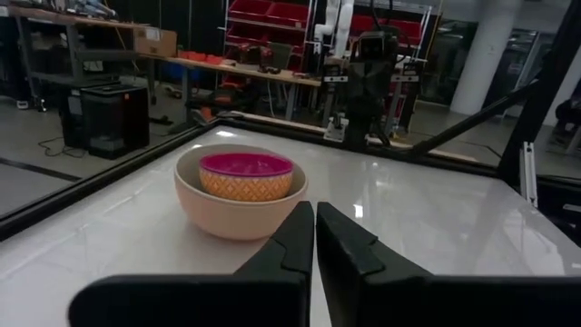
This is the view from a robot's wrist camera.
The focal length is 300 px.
On which side, left or right, of the fingers is the red-magenta bowl near (245, 163)?
Answer:
left
left or right to line up w/ the beige bowl near (238, 211)?
Answer:
left
How much do the fingers need to go left or right to get in line with the patterned bowl near (245, 185)?
Answer:
left: 6.6 centimeters
how far forward must the claw go to be level with the beige bowl near (238, 211)
Answer:
about 19.0 centimeters
In the approach direction, what's the distance between the fingertips and the patterned bowl near (245, 185)?
Answer:
about 21.7 centimeters
